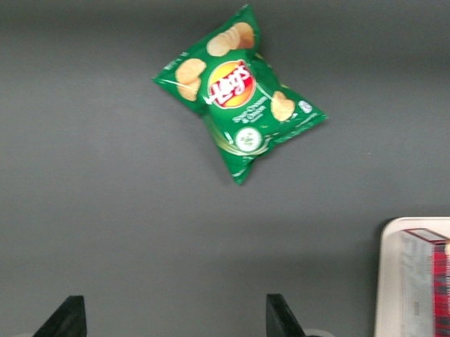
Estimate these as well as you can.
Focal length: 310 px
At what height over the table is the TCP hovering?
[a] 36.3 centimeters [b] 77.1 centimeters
a
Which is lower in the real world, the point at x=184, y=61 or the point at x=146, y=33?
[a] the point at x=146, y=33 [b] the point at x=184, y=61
a
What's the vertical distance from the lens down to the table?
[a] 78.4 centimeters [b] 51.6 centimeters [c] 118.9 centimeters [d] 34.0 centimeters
b
